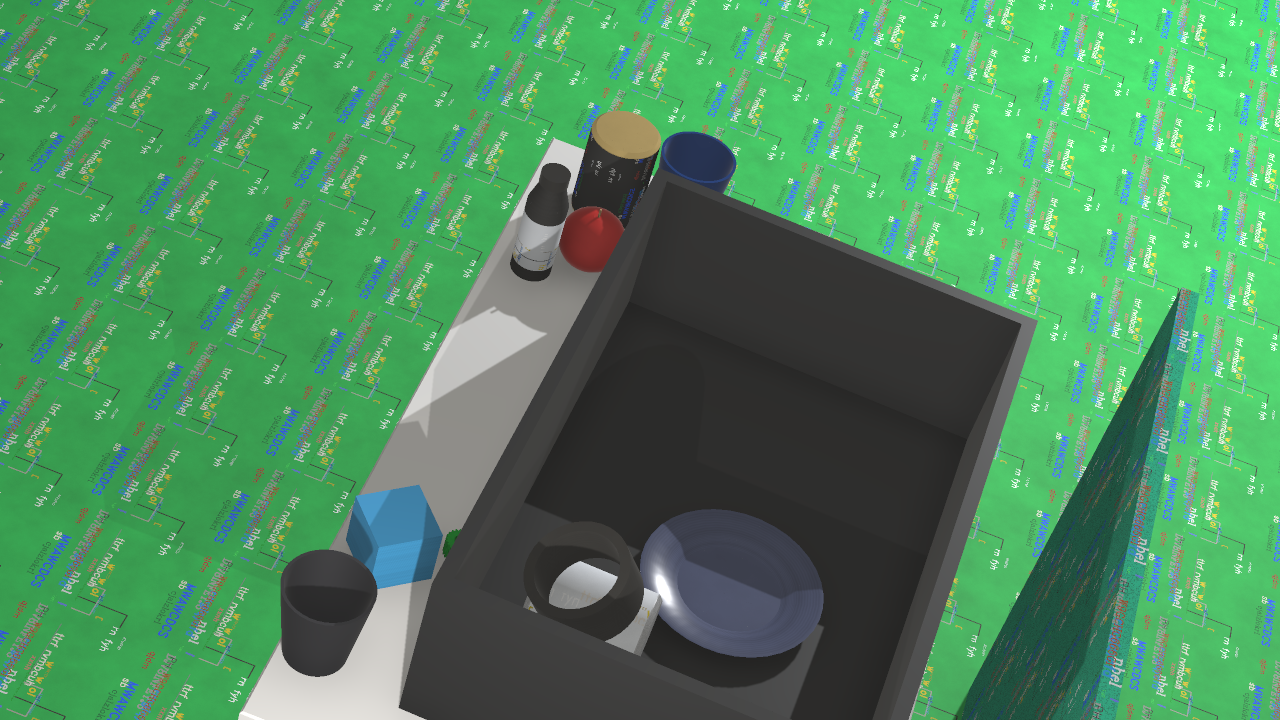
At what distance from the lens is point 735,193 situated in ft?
12.105

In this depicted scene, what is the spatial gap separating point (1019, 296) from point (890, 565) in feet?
4.420

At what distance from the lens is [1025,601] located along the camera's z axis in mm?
2909

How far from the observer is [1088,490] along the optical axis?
9.000 ft

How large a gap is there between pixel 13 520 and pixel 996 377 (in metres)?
1.208

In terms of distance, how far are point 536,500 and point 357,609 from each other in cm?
25.7

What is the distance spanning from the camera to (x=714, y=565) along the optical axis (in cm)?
234.0

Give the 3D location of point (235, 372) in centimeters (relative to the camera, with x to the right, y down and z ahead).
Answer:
(-51.8, 1.6, 321.1)

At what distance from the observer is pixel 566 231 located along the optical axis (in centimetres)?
255.9

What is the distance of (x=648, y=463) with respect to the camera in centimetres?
241.8

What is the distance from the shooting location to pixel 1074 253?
3774 mm

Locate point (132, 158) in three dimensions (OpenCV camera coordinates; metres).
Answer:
(-0.698, -0.277, 3.446)

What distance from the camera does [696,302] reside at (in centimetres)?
254.4

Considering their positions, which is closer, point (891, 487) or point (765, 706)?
point (765, 706)

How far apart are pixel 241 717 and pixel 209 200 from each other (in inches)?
56.27

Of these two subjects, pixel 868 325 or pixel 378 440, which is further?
pixel 378 440

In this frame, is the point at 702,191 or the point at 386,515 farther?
the point at 702,191
